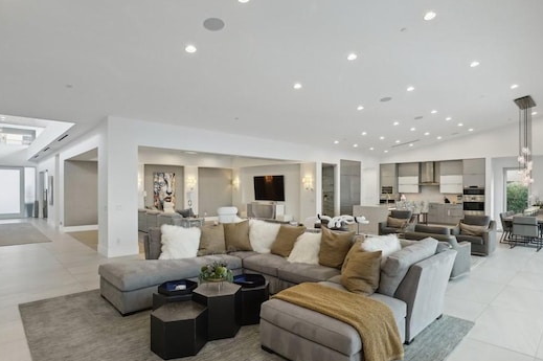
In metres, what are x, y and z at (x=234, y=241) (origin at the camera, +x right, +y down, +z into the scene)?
(-0.57, 0.97, 4.95)

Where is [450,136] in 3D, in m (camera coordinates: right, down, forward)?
(6.81, -1.65, 11.88)

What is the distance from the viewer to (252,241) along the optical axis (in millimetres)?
4898

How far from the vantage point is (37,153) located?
12945 millimetres

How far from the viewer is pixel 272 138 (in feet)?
33.3

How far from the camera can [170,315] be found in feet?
9.10

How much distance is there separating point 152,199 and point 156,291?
980 cm

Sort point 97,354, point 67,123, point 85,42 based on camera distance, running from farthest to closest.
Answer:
point 67,123
point 85,42
point 97,354

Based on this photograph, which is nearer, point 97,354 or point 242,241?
point 97,354

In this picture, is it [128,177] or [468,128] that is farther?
[468,128]

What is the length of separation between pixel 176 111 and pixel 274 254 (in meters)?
3.92

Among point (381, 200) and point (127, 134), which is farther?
point (381, 200)

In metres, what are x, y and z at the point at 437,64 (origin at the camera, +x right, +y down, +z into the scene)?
(2.76, -1.92, 5.26)

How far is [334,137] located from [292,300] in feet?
27.6

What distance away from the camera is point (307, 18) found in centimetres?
371

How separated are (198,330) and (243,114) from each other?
5309 millimetres

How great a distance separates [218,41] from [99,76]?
2110mm

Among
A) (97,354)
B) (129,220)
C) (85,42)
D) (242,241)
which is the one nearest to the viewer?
(97,354)

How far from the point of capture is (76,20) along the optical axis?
3498mm

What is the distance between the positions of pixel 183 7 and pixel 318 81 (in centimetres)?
282

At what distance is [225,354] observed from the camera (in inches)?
108

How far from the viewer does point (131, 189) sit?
23.3ft

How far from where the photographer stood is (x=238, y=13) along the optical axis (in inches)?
139
